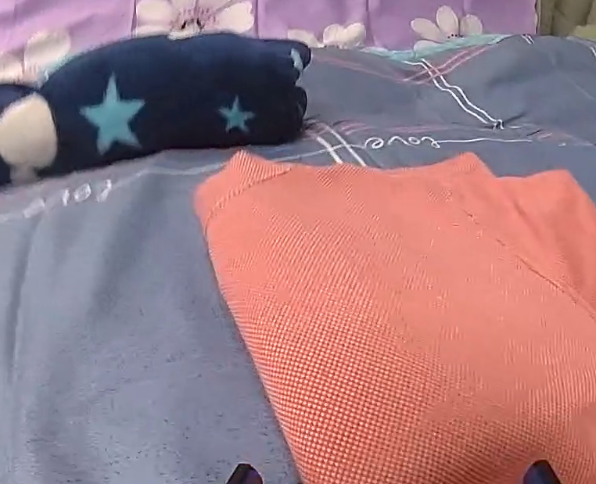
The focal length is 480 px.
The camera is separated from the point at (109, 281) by 8.8 inches.
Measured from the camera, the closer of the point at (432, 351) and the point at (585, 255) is the point at (432, 351).
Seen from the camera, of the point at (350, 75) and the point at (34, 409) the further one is the point at (350, 75).
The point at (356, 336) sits 6.5 inches from the camera.
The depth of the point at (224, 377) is 7.0 inches.
